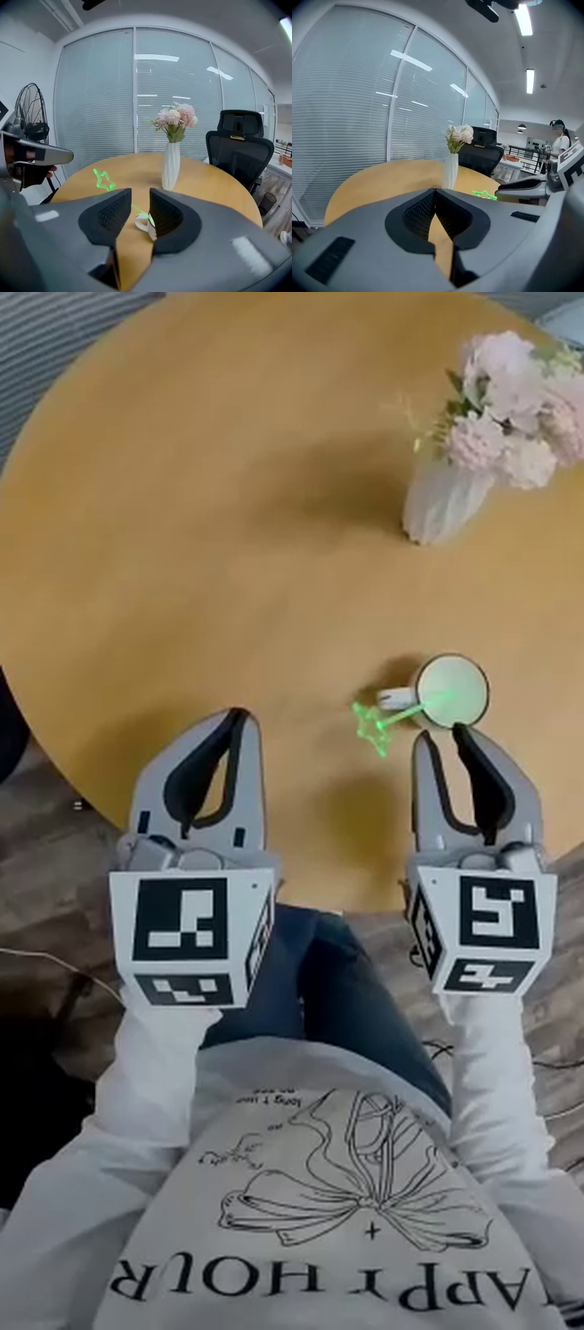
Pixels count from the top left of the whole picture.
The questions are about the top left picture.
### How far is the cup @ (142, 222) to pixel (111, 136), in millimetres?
Close to 846 millimetres.

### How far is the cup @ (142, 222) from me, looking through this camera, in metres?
That's 0.171 metres.

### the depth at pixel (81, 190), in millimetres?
Approximately 314 millimetres.

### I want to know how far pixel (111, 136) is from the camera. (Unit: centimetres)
Its depth is about 87.3 centimetres.

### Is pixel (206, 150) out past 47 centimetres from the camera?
yes

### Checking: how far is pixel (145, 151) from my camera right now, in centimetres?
Somewhere near 93.1 centimetres.

